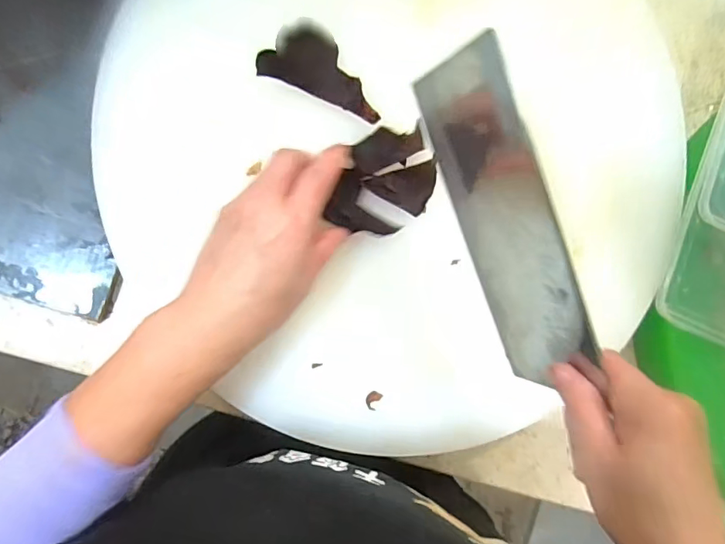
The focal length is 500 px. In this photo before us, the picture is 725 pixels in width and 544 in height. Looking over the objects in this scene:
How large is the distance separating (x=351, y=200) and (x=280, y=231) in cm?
8.7

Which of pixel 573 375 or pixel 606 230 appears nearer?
pixel 573 375

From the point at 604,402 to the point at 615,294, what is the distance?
0.158 m

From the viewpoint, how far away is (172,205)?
33.7 centimetres

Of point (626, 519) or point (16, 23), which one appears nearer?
point (626, 519)

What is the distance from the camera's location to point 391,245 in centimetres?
35.4

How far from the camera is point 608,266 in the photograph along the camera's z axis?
38.6 centimetres

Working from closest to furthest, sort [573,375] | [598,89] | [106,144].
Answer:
1. [573,375]
2. [106,144]
3. [598,89]

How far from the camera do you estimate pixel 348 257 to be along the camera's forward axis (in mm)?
345

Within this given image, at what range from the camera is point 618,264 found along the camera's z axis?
1.267 ft

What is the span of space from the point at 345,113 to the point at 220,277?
0.150 meters

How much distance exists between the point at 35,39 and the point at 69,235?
0.140m

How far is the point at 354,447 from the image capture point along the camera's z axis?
35.3 centimetres

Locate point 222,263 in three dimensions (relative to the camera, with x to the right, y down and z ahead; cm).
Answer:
(-7.6, -0.4, 27.3)

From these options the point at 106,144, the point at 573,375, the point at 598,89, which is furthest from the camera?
the point at 598,89

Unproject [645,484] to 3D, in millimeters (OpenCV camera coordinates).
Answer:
(133, 100, 237)

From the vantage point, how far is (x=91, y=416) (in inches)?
9.91

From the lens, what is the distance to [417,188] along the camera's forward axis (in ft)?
1.176

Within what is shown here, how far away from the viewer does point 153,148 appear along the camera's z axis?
0.331m

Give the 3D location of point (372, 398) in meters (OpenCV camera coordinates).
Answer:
(0.007, 0.089, 0.354)

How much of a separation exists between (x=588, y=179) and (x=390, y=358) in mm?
201

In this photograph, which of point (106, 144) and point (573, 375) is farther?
point (106, 144)

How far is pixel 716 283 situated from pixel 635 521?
9.56 inches
